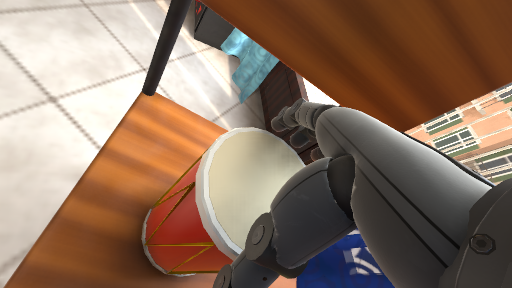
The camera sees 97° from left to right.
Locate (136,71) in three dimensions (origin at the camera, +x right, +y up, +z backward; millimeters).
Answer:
(-474, 287, -898)

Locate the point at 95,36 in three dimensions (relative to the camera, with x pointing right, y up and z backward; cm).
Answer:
(-61.3, 41.0, -86.5)

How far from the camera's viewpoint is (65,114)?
69.2 cm

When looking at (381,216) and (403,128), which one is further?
(403,128)

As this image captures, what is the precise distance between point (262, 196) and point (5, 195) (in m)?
0.719

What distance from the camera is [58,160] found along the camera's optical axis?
632mm

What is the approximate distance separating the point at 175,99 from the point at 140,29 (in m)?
0.372

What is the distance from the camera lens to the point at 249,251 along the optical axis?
0.104 m

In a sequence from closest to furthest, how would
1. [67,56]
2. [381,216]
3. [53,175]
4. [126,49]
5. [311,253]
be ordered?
1. [381,216]
2. [311,253]
3. [53,175]
4. [67,56]
5. [126,49]

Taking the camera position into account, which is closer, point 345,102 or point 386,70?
point 386,70

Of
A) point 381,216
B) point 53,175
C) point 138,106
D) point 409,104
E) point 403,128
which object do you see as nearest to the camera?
point 381,216

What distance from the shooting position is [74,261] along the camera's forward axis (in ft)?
0.771

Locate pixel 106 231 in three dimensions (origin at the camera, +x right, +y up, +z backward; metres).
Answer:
(-0.172, -0.101, -0.261)

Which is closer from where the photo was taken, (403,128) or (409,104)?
(409,104)

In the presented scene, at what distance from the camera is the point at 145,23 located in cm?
103.6

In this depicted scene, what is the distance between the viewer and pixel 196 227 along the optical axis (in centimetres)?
15.7

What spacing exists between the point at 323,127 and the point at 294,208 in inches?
1.78

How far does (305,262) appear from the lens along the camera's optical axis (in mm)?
100

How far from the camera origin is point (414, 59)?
0.244m

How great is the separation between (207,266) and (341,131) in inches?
6.20

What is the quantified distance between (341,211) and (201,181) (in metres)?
0.094

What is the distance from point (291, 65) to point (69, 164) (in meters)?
0.698

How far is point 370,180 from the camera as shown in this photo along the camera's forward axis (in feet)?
0.228
